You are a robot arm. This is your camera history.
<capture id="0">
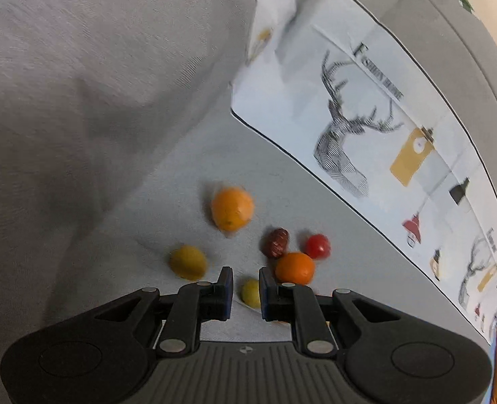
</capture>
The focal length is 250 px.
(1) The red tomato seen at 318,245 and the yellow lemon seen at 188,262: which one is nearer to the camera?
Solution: The yellow lemon
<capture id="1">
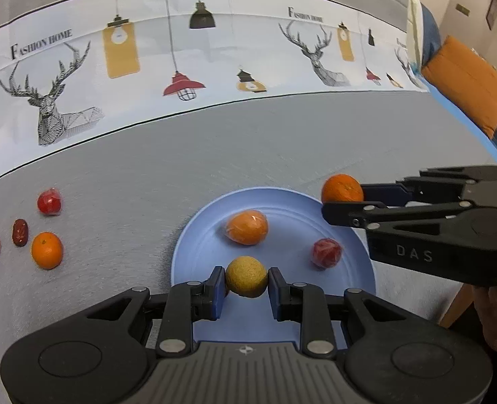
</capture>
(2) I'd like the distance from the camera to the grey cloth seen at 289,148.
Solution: 374 mm
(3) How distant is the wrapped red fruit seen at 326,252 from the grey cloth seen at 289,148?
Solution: 191 mm
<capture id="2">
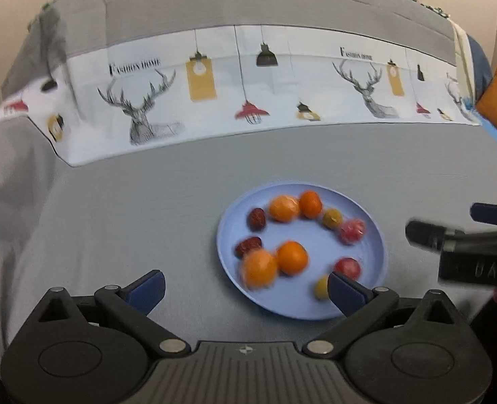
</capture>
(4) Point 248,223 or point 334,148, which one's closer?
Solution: Point 248,223
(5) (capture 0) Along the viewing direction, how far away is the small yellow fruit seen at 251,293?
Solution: 207 mm
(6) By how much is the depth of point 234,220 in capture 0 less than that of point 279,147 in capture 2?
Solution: 258 mm
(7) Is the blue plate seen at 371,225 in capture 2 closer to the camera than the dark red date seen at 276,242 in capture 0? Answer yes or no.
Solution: No
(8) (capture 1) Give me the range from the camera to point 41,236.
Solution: 191 mm
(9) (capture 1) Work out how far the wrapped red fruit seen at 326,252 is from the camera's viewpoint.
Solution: 237 mm
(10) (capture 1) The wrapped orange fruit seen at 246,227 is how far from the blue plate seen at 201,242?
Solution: 48 mm
